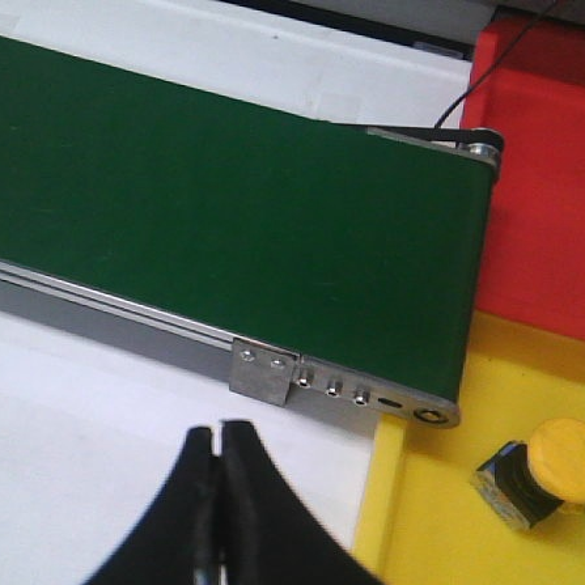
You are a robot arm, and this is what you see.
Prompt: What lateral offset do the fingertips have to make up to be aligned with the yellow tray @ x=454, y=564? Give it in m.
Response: 0.120 metres right.

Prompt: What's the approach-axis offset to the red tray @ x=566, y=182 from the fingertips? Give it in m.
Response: ~0.359 metres.

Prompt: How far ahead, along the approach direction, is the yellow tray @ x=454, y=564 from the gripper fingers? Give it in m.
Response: ~0.169 metres.

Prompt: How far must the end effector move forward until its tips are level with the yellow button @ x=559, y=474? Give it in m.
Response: ~0.142 metres.

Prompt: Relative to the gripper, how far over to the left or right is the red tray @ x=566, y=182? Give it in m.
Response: 0.240 metres right.

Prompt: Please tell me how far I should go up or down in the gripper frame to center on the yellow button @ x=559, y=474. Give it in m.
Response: 0.100 metres down.

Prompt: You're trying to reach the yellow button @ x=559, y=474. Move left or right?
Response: Right.

